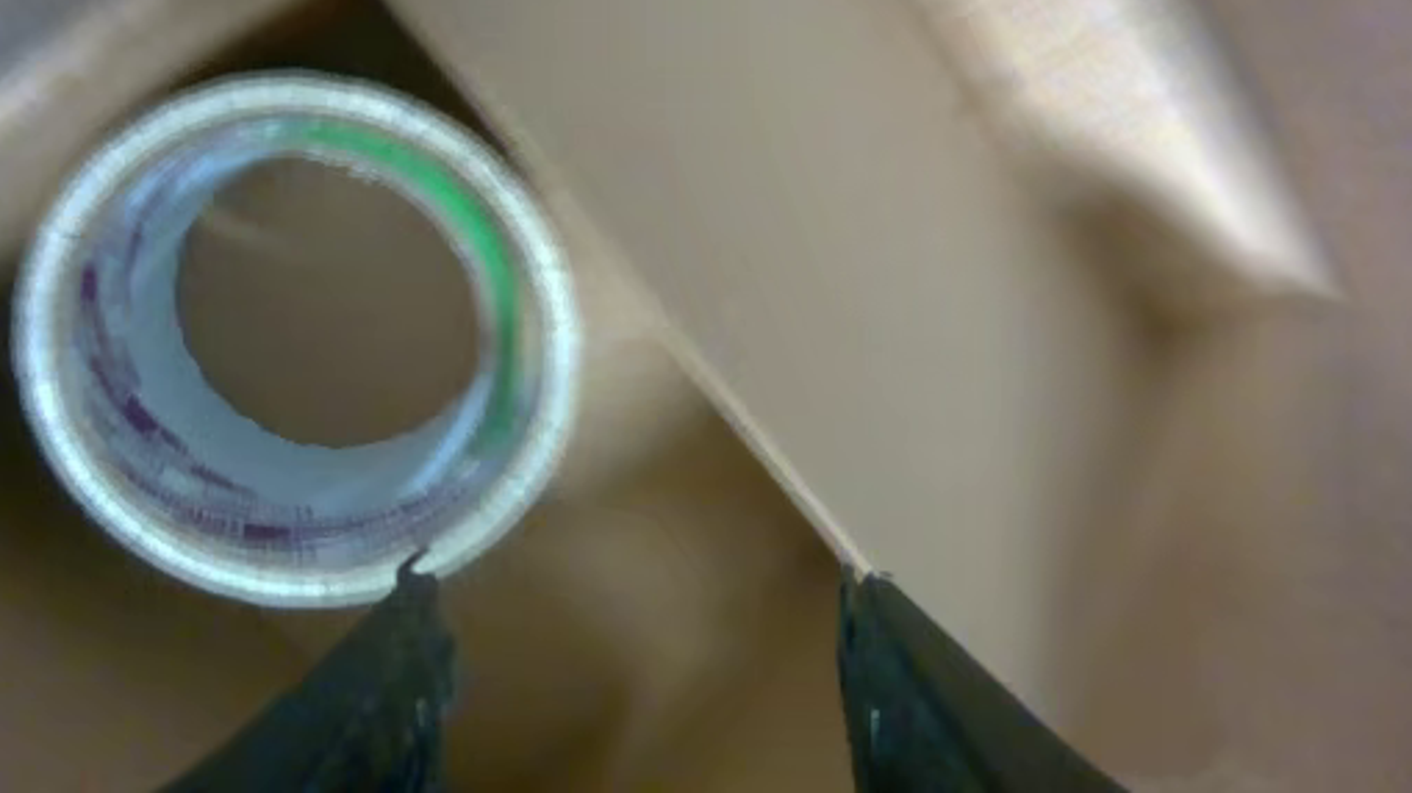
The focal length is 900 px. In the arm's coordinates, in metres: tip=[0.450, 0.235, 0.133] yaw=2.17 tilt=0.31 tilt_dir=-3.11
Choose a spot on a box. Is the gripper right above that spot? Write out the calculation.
Box: pixel (950, 331)
Spot straight below the gripper: (560, 337)
Gap right in the image: about 0.076 m
Gap up in the image: about 0.012 m
Image right, in the arm's axes = (cos(yaw), sin(yaw)) = (cos(2.17), sin(2.17)) = (-0.564, 0.826)
Image up, in the arm's axes = (-sin(yaw), cos(yaw)) = (-0.826, -0.564)
Move = gap right * image right + gap up * image up = 0.076 * (-0.564, 0.826) + 0.012 * (-0.826, -0.564) = (-0.053, 0.056) m
Target = tip + move = (0.450, 0.235) + (-0.053, 0.056) = (0.397, 0.291) m
Distance to move = sqrt((-0.053)^2 + 0.056^2) = 0.077 m
Lined up (within 0.02 m)? 0.077 >= 0.02, so no
